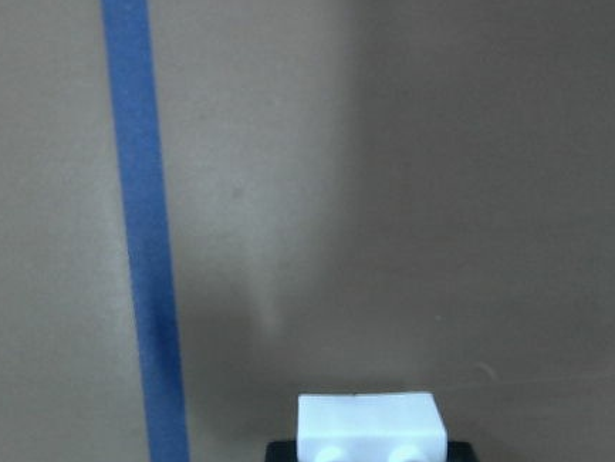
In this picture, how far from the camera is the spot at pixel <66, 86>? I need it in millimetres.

That's 169mm.

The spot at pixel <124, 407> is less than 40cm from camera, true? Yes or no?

yes

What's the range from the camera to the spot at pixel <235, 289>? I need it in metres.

About 0.177m.

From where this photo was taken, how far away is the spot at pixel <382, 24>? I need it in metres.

Depth: 0.162m.

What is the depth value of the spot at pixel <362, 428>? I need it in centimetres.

Depth: 14.6cm.

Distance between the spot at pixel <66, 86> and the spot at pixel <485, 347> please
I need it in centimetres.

My estimate is 12.9cm.

